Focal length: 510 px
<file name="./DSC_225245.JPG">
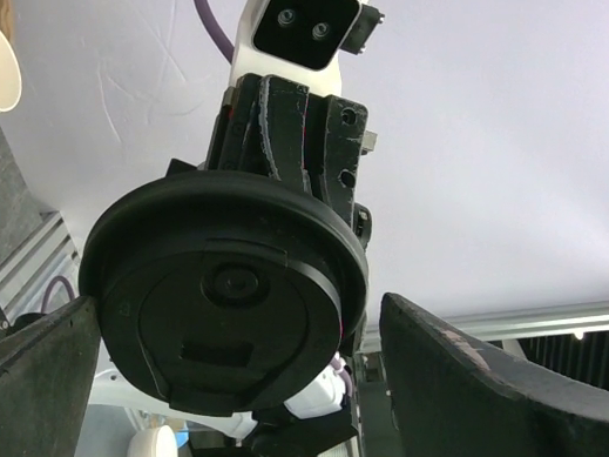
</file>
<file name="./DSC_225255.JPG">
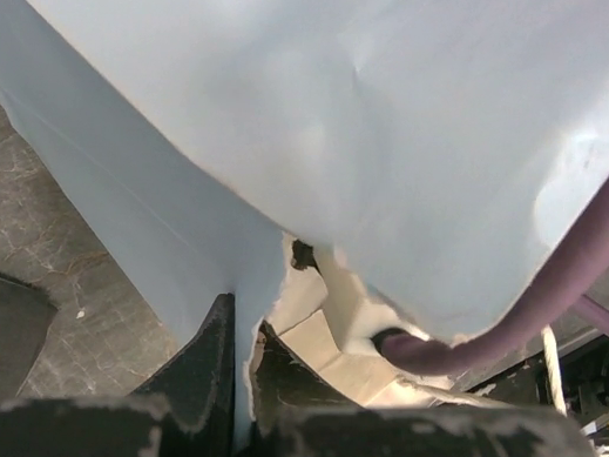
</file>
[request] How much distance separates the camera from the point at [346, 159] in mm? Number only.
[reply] 103
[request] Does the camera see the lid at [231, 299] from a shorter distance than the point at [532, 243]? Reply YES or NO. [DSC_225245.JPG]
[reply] YES
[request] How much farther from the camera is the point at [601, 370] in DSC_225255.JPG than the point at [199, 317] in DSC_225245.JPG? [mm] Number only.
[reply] 380
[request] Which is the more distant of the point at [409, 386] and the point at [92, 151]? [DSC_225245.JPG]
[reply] point at [92, 151]
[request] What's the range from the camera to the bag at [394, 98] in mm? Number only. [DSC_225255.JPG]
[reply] 101
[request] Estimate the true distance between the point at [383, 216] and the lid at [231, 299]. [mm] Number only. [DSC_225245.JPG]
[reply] 613
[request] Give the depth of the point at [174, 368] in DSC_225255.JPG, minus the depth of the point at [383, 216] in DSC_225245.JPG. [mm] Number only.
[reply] -650
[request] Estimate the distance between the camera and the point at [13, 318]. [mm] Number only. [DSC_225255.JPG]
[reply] 243
